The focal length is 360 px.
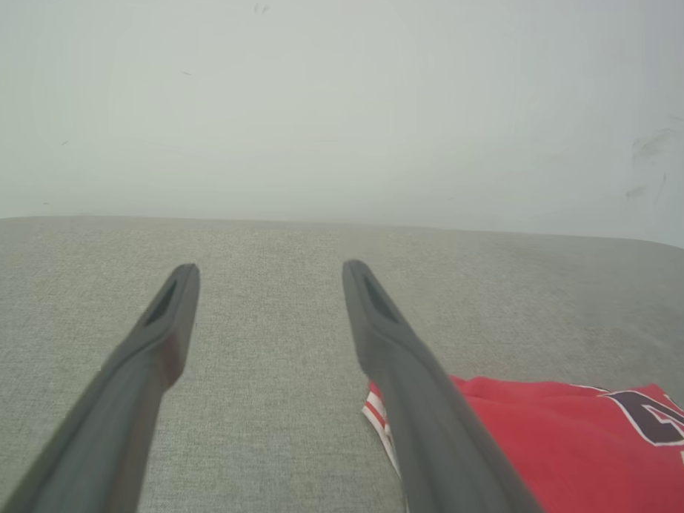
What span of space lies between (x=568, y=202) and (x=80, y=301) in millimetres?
836

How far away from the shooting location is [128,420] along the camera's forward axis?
5.9 centimetres

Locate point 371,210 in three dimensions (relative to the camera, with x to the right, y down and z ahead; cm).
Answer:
(5.5, -8.9, 70.2)

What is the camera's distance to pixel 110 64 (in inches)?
19.52

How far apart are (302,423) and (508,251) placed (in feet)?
1.18

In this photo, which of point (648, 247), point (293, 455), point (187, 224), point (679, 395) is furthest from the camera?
point (648, 247)

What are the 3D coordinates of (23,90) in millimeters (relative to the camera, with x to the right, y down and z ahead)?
(-497, -262, 486)

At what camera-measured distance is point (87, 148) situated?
0.55 metres

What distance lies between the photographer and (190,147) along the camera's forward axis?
58.1 centimetres

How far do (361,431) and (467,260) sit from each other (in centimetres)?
27.0

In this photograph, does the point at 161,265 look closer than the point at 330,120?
Yes

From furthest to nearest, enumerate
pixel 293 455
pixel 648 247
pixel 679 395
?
pixel 648 247, pixel 679 395, pixel 293 455

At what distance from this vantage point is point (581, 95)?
66.0 cm

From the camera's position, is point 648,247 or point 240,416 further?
point 648,247

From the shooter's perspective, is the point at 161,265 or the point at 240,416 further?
the point at 161,265

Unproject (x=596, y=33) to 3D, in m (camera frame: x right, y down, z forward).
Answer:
(0.408, -0.357, 0.611)

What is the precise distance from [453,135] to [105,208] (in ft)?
2.08

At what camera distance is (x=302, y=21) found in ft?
1.71

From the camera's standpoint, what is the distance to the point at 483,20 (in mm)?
569

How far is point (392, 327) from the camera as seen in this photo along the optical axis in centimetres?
8.4

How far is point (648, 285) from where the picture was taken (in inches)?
18.27

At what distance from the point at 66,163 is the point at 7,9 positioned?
234 millimetres

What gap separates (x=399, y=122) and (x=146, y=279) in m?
0.48
